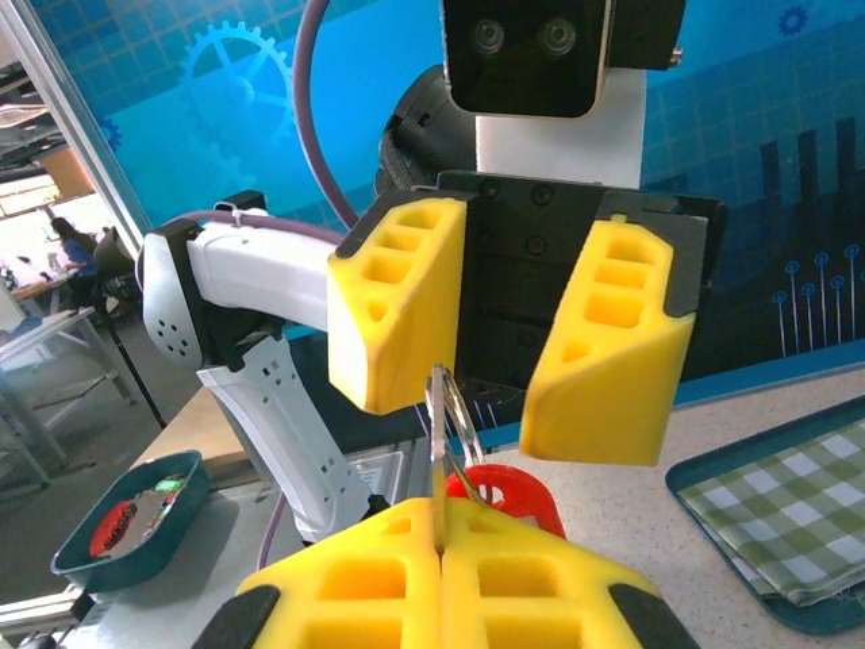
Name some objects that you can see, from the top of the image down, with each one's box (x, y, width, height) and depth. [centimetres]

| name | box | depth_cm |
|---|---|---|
| dark green tray | [666, 398, 199, 237] | 42.3 |
| green checkered cloth | [678, 422, 187, 184] | 50.7 |
| teal plastic bin | [50, 450, 159, 142] | 77.7 |

